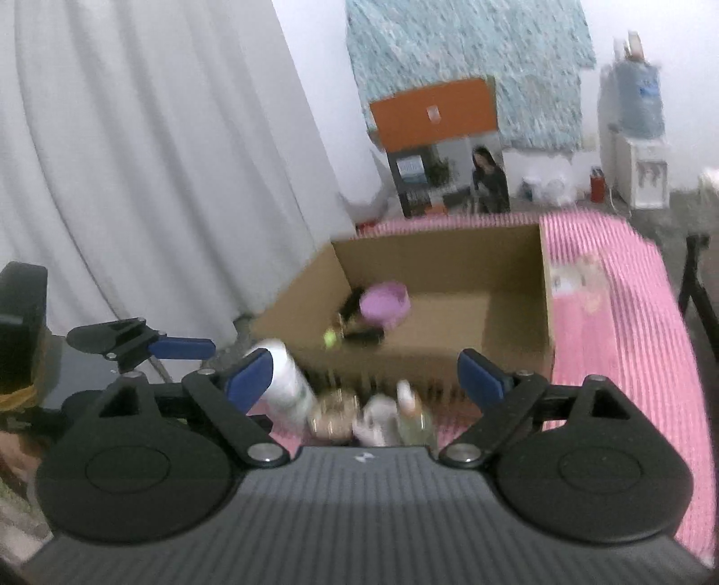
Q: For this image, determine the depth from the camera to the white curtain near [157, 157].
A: 108.8 cm
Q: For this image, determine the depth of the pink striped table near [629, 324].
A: 33.4 cm
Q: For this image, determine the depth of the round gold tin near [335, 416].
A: 33.5 cm
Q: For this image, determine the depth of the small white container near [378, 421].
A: 31.3 cm
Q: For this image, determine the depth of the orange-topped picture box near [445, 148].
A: 121.3 cm
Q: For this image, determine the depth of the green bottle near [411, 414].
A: 28.9 cm
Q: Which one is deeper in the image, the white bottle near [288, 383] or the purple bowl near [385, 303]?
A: the purple bowl
